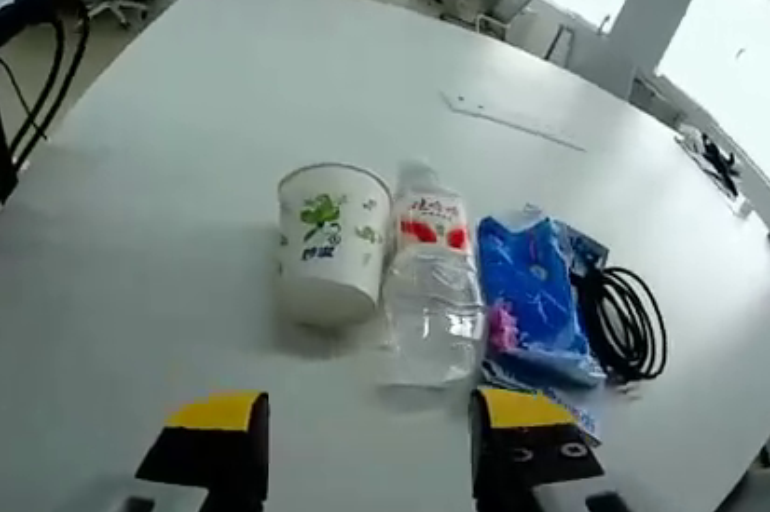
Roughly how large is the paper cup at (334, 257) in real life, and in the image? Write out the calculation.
Actual size ≈ 9.4 cm
Edges: (334, 164), (334, 326)
Apparent size = 326 - 164 = 162 px
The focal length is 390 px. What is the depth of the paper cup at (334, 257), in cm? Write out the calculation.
Depth = focal length * actual size / apparent size = 390 * 9.4 / 162 = 22.6 cm
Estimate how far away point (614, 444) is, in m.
0.217
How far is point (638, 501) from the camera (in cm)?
18.2
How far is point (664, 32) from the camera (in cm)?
212.8
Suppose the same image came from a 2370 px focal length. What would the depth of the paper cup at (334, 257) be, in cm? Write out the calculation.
Depth = focal length * actual size / apparent size = 2370 * 9.4 / 162 = 137.5 cm
